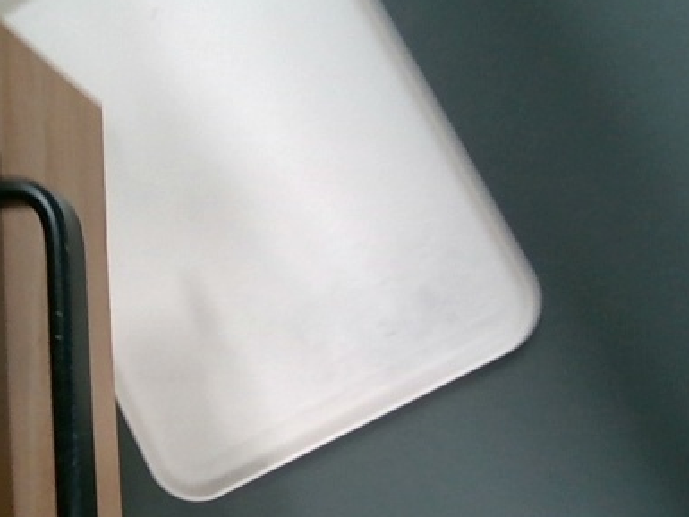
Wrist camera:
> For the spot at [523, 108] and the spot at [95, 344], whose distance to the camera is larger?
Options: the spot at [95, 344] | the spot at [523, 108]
the spot at [523, 108]
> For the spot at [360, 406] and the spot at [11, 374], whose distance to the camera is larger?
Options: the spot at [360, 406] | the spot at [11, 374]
the spot at [360, 406]
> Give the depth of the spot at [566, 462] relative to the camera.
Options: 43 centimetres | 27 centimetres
43 centimetres
